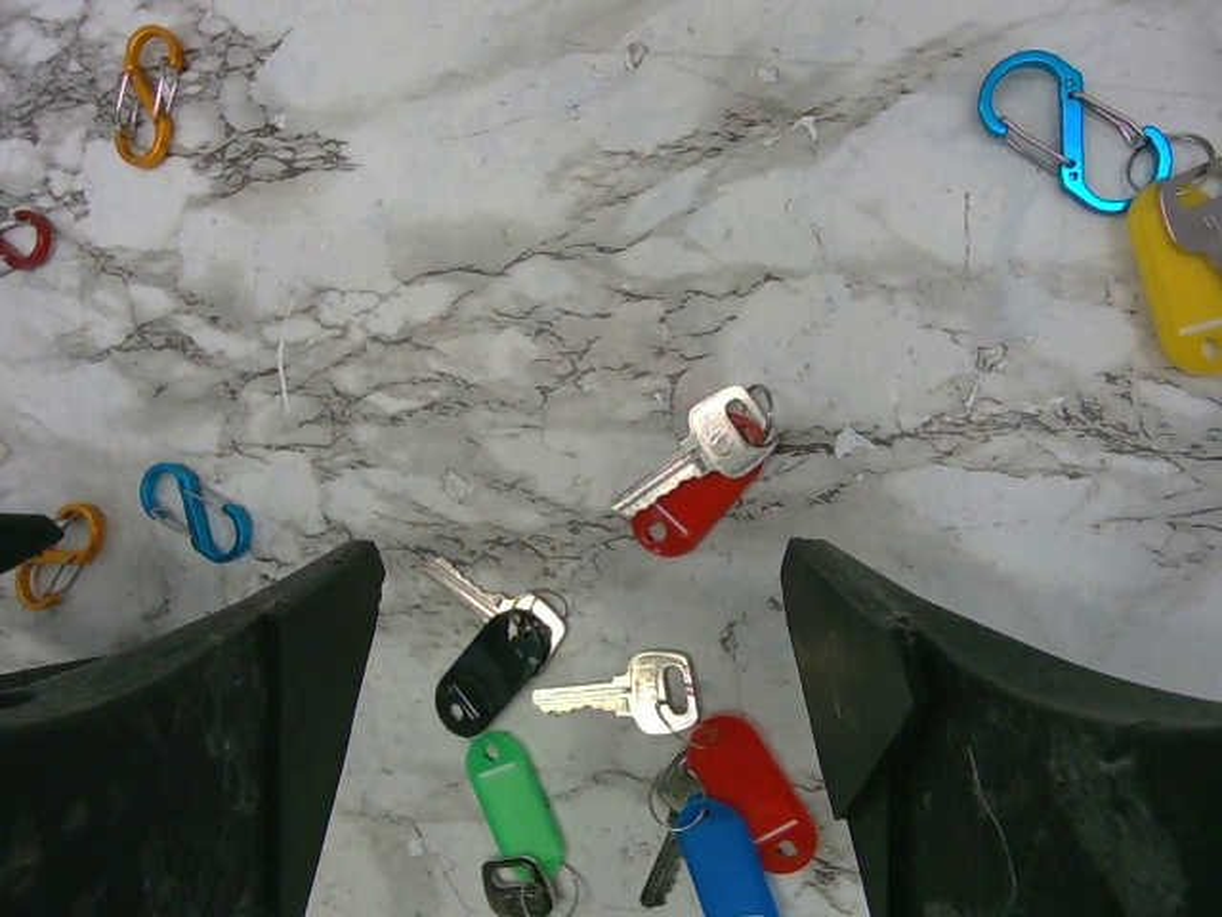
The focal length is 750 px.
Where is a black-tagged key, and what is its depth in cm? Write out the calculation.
Position in the image: (506, 650)
Edges: (464, 649), (516, 694)
Size in the image = √((516 − 464)² + (694 − 649)²) = 69 px
Real size ≈ 2.2 cm
Distance = focal length × real size / size in the image = 750 × 2.2 / 69 = 23.9 cm
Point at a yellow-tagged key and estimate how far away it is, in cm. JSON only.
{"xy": [1180, 281], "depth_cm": 18.0}
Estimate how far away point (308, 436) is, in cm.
26.3
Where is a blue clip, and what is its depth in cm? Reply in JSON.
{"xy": [197, 497], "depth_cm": 27.1}
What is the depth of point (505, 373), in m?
0.241
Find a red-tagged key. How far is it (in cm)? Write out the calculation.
Position in the image: (736, 768)
Edges: (704, 720), (801, 866)
Size in the image = √((801 − 704)² + (866 − 720)²) = 175 px
Real size ≈ 4.8 cm
Distance = focal length × real size / size in the image = 750 × 4.8 / 175 = 20.6 cm
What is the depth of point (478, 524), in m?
0.244
